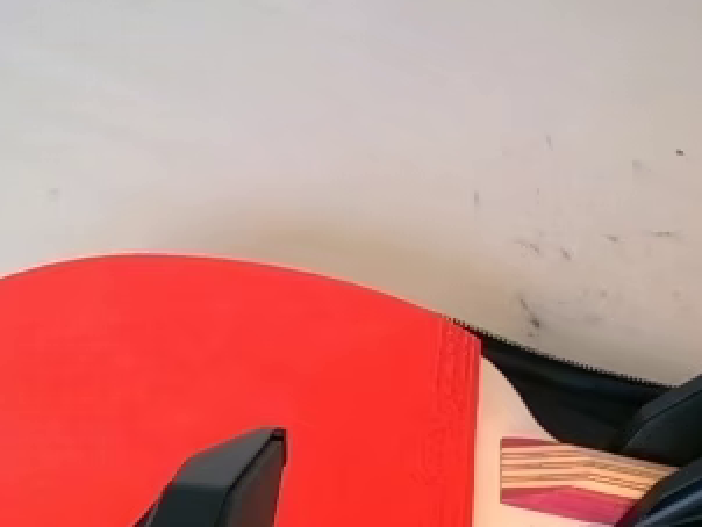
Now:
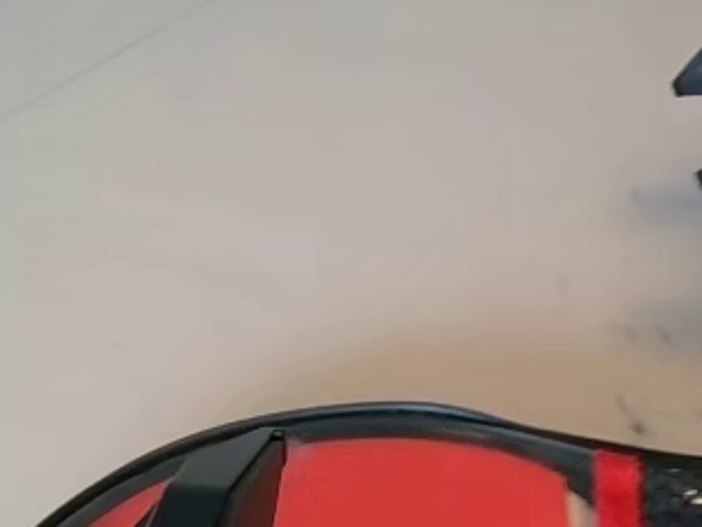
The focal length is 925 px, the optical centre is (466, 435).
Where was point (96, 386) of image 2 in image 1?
[28, 226]
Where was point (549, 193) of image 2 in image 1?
[472, 126]
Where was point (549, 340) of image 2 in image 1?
[463, 244]
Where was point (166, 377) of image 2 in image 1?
[99, 227]
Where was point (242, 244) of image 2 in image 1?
[179, 126]
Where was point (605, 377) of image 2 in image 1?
[510, 280]
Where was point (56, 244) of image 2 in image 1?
out of view
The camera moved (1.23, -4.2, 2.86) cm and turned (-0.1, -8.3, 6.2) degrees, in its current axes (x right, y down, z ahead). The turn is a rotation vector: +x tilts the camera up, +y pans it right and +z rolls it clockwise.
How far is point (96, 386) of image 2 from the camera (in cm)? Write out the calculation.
In image 1: (28, 226)
Lens distortion: small
With the camera's turn undone = (28, 226) rotated by (0.1, 8.3, -6.2) degrees = (164, 275)
Shift in y = 275 - 386 = -111 px
Pixels from centre = 275 - 435 = -160 px
Depth = (focal length * move down - pixels from centre * move ahead) / shift = (925 * (-4.2) - (-160) * 2.86) / (-111) = (-3885 - (-457.6)) / (-111) = -3427.4 / (-111) = 30.9 cm
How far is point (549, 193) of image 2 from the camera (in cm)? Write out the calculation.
In image 1: (472, 126)
Lens distortion: small
With the camera's turn undone = (472, 126) rotated by (0.1, 8.3, -6.2) degrees = (573, 115)
Shift in y = 115 - 193 = -78 px
Pixels from centre = 115 - 435 = -320 px
Depth = (focal length * move down - pixels from centre * move ahead) / shift = (925 * (-4.2) - (-320) * 2.86) / (-78) = (-3885 - (-915.2)) / (-78) = -2969.8 / (-78) = 38.1 cm
